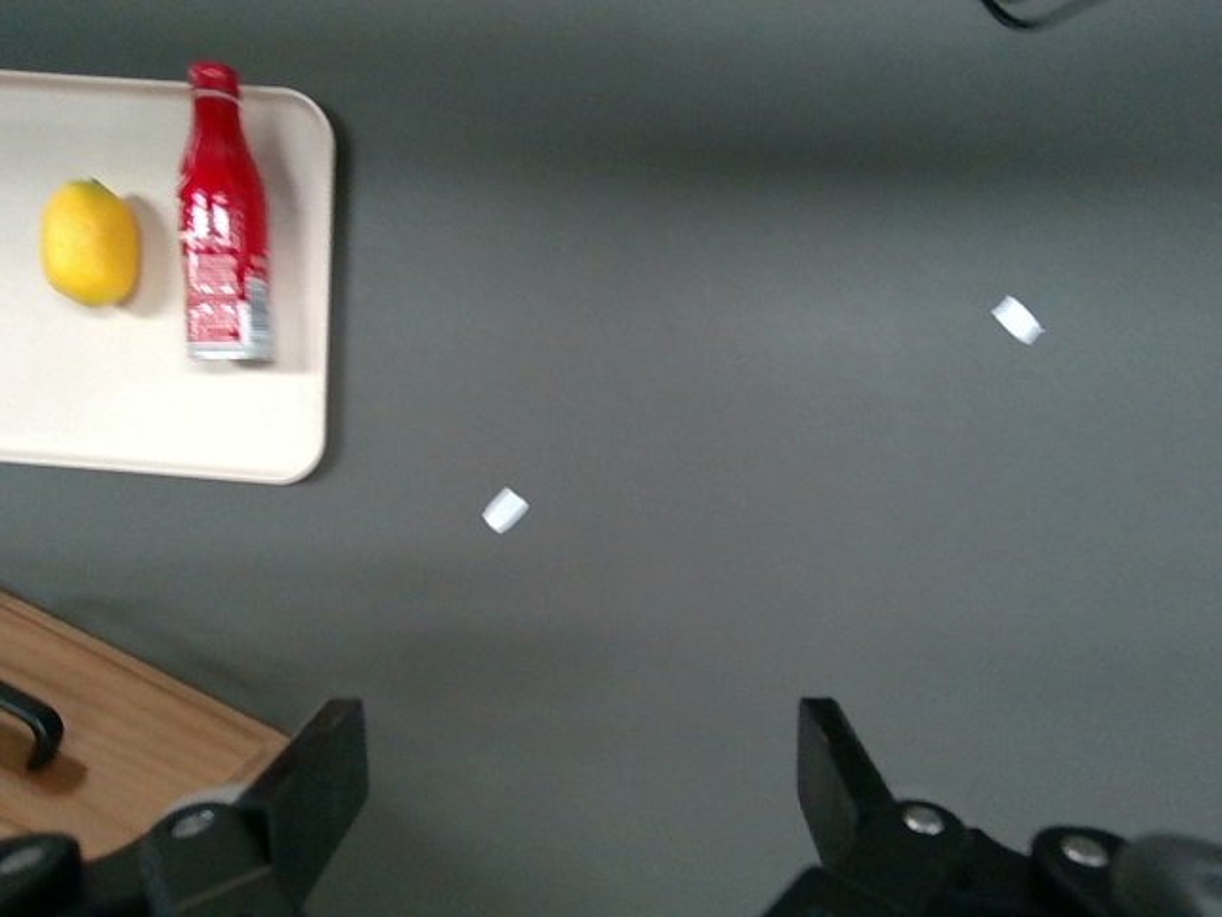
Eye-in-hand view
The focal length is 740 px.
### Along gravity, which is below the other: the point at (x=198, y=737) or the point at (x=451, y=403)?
the point at (x=451, y=403)

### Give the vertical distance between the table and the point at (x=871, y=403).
0 mm

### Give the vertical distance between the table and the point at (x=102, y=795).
119 mm

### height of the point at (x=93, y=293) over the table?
35 mm

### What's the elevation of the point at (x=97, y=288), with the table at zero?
35 mm

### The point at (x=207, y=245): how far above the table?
37 mm

